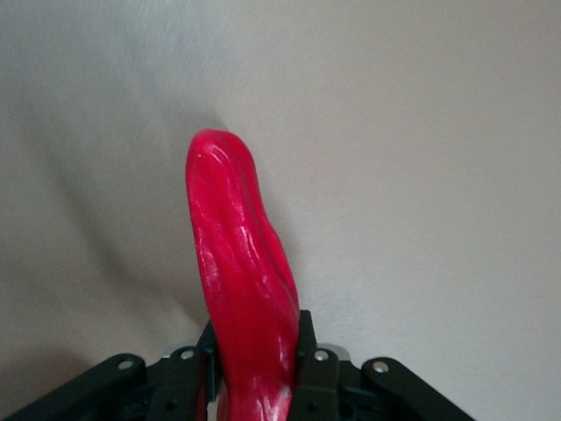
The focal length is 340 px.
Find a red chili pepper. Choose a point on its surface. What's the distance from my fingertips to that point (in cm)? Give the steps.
Where the fingertips would meet: pixel (261, 342), depth ≈ 16.4 cm
Red chili pepper: pixel (246, 275), depth ≈ 11.6 cm
Forward = object depth - fingertip depth = 11.6 - 16.4 = -4.8 cm
Right of the fingertips ≈ -0.2 cm
Down from the fingertips ≈ -4.1 cm
Total distance = √(forward² + right² + down²) = √((-4.8)² + (-0.2)² + (-4.1)²) = 6.3 cm
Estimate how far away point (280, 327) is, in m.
0.118
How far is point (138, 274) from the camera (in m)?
0.157
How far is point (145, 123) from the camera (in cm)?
15.2
